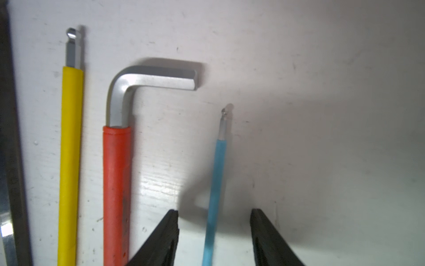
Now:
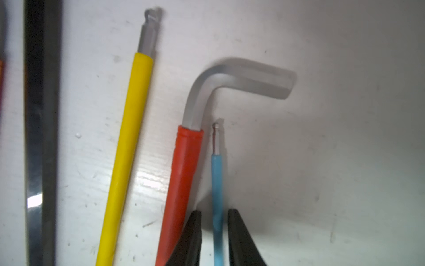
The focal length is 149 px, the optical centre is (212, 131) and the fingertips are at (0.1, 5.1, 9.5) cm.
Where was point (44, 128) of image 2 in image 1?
[5, 139]
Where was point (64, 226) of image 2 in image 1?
[34, 223]
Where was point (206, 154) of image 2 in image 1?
[141, 150]
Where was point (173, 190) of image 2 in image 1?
[106, 183]
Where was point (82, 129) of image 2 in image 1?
[38, 137]
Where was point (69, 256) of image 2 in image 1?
[42, 250]
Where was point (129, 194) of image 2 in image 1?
[81, 191]
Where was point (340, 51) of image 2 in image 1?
[247, 37]
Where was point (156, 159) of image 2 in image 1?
[99, 158]
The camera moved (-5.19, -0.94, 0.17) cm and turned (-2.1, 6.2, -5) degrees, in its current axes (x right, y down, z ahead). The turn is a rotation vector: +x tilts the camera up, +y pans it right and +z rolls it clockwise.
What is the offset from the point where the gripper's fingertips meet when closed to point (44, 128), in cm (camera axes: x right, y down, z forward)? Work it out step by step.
In image 1: (5, 139)
Lens distortion: small
With the camera's turn undone = (5, 139) rotated by (2.1, -6.2, 5) degrees = (-51, 112)
Parallax in x = -51 - 44 = -95 px
Pixels from centre = -51 - 212 = -263 px
Depth = (focal length · move right - pixels from centre · move ahead) / parallax = (149 · (-5.19) - (-263) · 0.17) / (-95) = (-773.31 - (-44.71)) / (-95) = -728.6 / (-95) = 7.7 cm
Right of the camera = (x - centre x) · depth / focal length = (44 - 212) · 7.7 / 149 = -8.7 cm
Down from the camera = (y - centre y) · depth / focal length = (128 - 131) · 7.7 / 149 = -0.2 cm
Offset = (right, down, depth) - fingertips = (-8.7, -0.2, 7.7) - (0.1, 5.1, 9.5) = (-8.8, -5.3, -1.8) cm
If I closed now, would that point be between the fingertips? no
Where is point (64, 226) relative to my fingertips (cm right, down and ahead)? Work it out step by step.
In image 1: (34, 223)
Lens distortion: small
With the camera's turn undone = (34, 223) rotated by (2.1, -6.2, 5) degrees = (-15, 211)
Parallax in x = -15 - 64 = -79 px
Pixels from centre = -15 - 212 = -227 px
Depth = (focal length · move right - pixels from centre · move ahead) / parallax = (149 · (-5.19) - (-227) · 0.17) / (-79) = (-773.31 - (-38.59)) / (-79) = -734.72 / (-79) = 9.3 cm
Right of the camera ≈ -9.3 cm
Down from the camera ≈ 5.5 cm
Offset = (right, down, depth) - fingertips = (-9.3, 5.5, 9.3) - (0.1, 5.1, 9.5) = (-9.4, 0.4, -0.2) cm
If I closed now, would that point be between the fingertips? no
